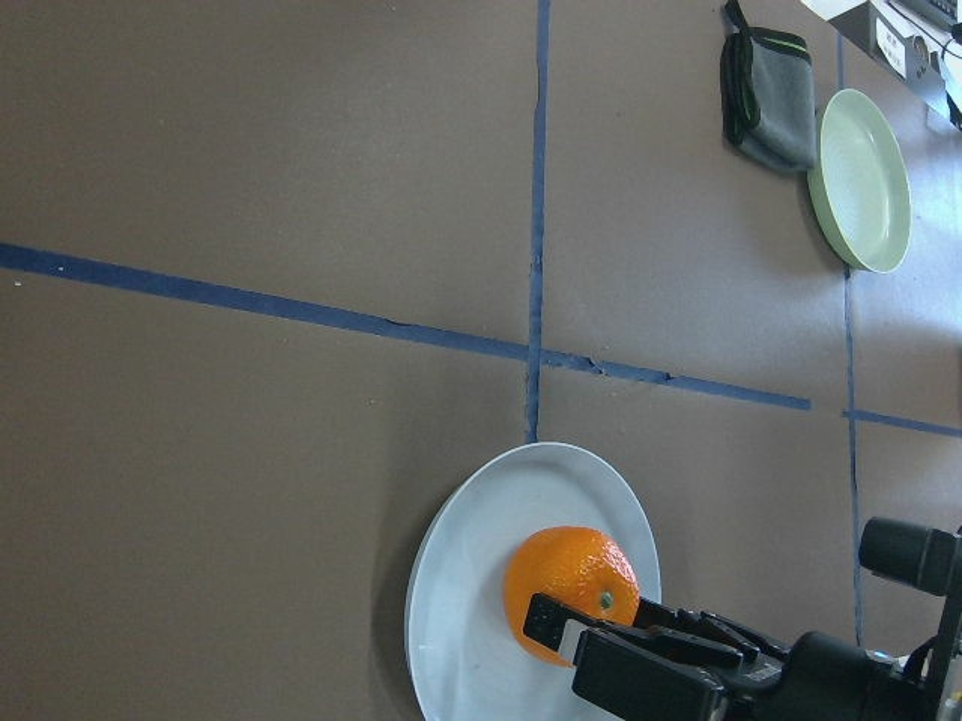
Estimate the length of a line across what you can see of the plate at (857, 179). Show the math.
True size ≈ 18.5 cm
Edge pixels: (840, 92), (876, 270)
Size in pixels = √((876 - 840)² + (270 - 92)²) = 182 px
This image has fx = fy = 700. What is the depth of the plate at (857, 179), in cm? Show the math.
Distance from the camera = focal length · true size / size in pixels = 700 · 18.5 / 182 = 71.2 cm
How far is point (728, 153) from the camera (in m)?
0.595
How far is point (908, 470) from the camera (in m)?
0.734
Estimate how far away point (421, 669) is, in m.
0.363
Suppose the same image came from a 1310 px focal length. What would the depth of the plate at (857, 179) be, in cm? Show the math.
Distance from the camera = focal length · true size / size in pixels = 1310 · 18.5 / 182 = 133.2 cm
